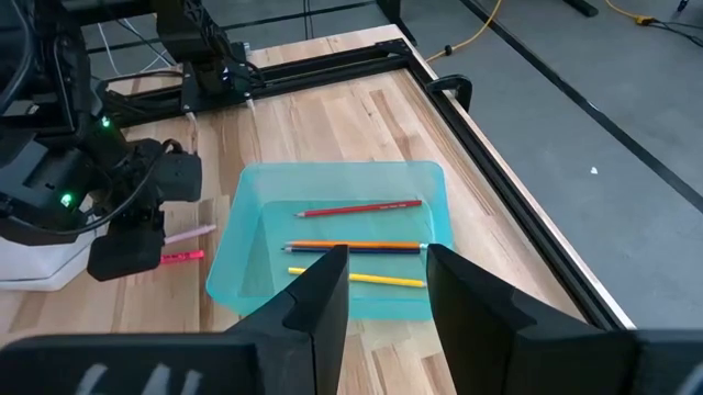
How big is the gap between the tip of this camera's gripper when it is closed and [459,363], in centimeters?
3.6

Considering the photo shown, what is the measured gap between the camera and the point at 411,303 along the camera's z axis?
364mm

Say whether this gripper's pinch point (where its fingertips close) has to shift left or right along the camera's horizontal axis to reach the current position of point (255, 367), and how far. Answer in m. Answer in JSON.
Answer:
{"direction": "left", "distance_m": 0.021}

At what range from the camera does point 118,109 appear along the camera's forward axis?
613 mm

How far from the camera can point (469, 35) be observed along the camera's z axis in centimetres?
246.7

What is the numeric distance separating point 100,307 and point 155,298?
64mm

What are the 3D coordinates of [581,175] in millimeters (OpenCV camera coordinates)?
(1028, -108, 1642)

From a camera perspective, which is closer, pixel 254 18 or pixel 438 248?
pixel 438 248

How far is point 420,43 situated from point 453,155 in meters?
2.142

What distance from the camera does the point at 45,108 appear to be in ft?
0.873

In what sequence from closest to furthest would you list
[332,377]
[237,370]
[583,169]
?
[237,370]
[332,377]
[583,169]

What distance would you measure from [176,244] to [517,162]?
1602 millimetres

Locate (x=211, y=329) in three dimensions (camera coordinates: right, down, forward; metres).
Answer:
(-0.165, 0.147, 0.396)

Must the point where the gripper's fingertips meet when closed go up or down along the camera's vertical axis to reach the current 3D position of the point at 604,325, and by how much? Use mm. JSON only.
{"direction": "down", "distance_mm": 114}

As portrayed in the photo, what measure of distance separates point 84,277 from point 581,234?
160.3 centimetres

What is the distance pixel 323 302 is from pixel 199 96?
0.673m

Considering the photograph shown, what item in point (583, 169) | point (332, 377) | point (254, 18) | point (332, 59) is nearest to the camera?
point (332, 377)

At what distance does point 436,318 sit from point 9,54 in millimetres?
324

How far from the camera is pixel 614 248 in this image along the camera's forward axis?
1.400m

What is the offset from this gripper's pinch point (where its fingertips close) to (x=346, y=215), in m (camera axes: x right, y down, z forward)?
(-0.028, 0.005, 0.380)

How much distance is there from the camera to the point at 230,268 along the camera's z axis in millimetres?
403

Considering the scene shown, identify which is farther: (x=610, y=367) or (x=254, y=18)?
(x=254, y=18)

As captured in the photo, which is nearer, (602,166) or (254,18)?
(602,166)

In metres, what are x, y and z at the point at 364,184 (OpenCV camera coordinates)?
(0.007, -0.018, 0.489)

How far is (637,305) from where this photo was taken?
49.34 inches

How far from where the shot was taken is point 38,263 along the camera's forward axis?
0.406m

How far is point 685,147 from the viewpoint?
5.654 ft
